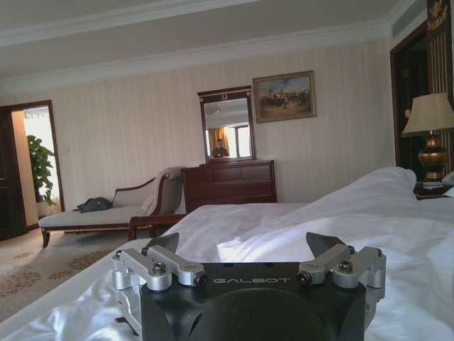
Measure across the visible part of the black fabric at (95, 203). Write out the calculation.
True span ≈ 45.8 cm
Edges: (77, 206), (110, 202)
Span in pixels = √((110 - 77)² + (206 - 202)²) = 33 px
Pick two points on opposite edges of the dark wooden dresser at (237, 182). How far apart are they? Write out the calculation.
True span ≈ 113.3 cm
Edges: (183, 189), (273, 178)
Span in pixels = √((273 - 183)² + (189 - 178)²) = 91 px
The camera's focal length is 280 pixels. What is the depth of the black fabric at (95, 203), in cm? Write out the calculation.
Depth = focal length · true span / span in pixels = 280 · 45.8 / 33 = 388.6 cm
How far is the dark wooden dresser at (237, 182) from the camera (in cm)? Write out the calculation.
Depth = focal length · true span / span in pixels = 280 · 113.3 / 91 = 348.6 cm
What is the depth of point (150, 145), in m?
4.058
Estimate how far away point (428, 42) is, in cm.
259.9
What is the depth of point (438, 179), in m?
2.282
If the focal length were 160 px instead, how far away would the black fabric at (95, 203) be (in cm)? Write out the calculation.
Depth = focal length · true span / span in pixels = 160 · 45.8 / 33 = 222.1 cm
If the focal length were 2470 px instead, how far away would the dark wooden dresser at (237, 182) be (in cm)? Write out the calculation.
Depth = focal length · true span / span in pixels = 2470 · 113.3 / 91 = 3075.3 cm
